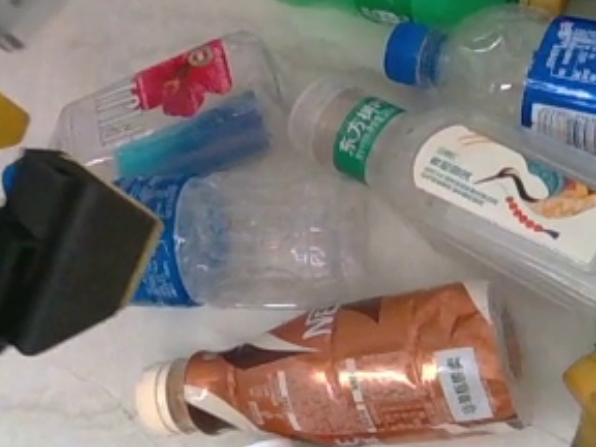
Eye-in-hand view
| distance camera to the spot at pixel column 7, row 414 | 423 mm |
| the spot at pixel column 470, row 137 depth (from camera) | 345 mm |
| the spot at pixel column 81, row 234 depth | 233 mm |
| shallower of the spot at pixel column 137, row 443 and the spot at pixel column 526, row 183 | the spot at pixel column 526, row 183 |
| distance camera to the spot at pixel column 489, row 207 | 331 mm |
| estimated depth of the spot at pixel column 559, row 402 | 357 mm |
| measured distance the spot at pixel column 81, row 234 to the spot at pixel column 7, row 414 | 232 mm |
